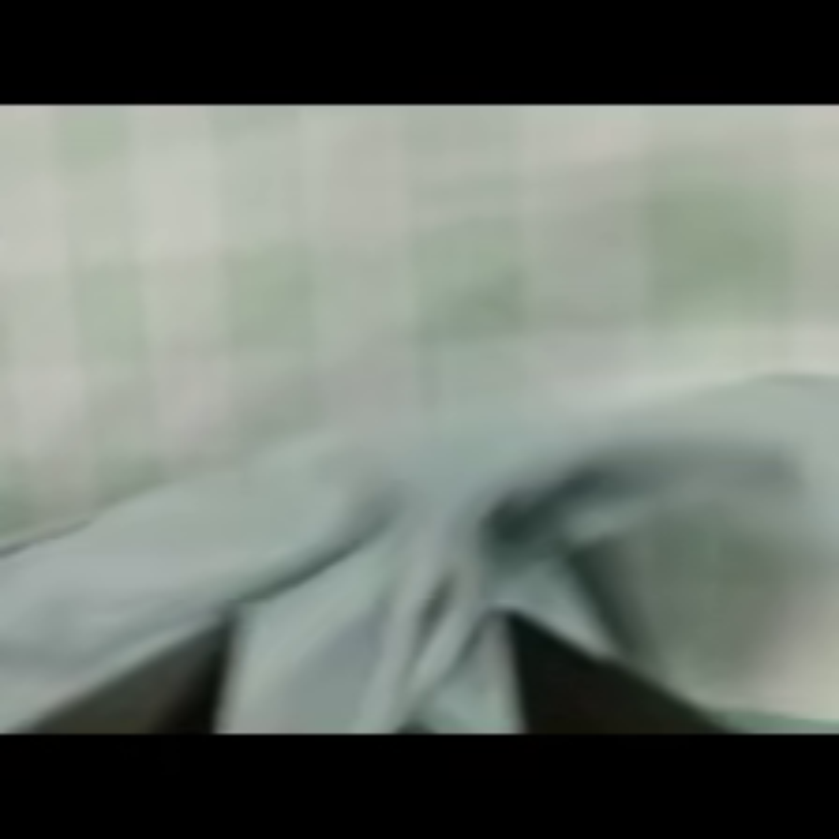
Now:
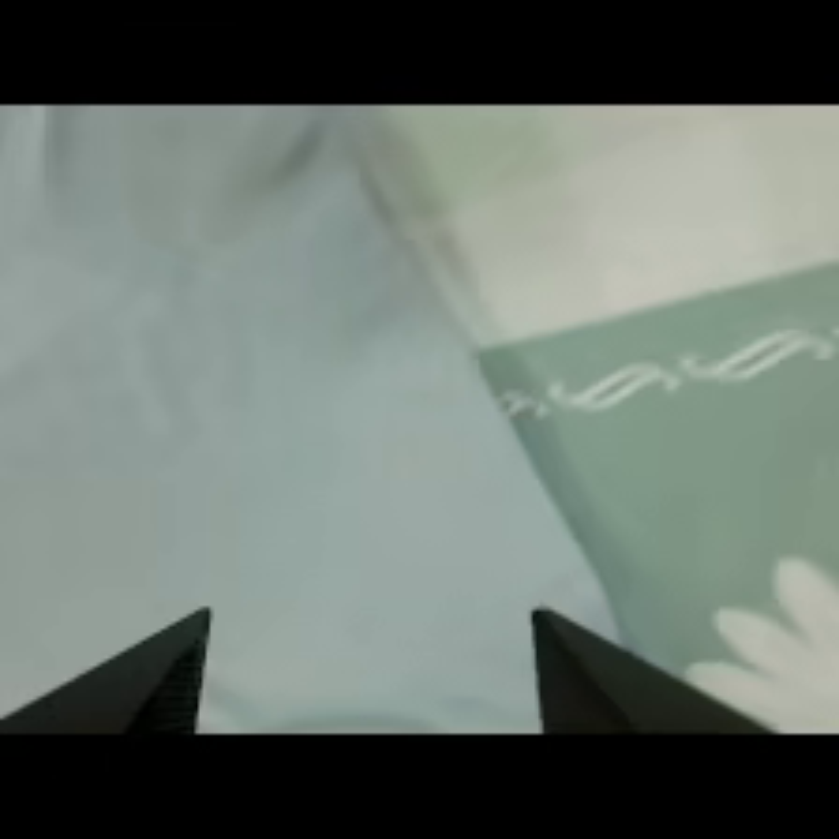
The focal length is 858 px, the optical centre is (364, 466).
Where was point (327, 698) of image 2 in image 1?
out of view
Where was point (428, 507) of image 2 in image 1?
out of view
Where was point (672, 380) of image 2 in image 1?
out of view
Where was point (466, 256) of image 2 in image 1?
out of view
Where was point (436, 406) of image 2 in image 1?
out of view
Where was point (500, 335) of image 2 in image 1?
out of view
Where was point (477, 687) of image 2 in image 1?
out of view
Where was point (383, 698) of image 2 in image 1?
out of view
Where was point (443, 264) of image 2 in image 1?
out of view
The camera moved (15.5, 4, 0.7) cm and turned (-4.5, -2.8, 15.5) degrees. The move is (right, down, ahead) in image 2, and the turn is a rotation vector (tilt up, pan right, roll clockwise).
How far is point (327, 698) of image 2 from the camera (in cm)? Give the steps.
In image 1: out of view, so can't triangulate
Estimated depth ~ 32.0 cm
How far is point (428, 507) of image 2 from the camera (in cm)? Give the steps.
In image 1: out of view, so can't triangulate
Estimated depth ~ 27.1 cm
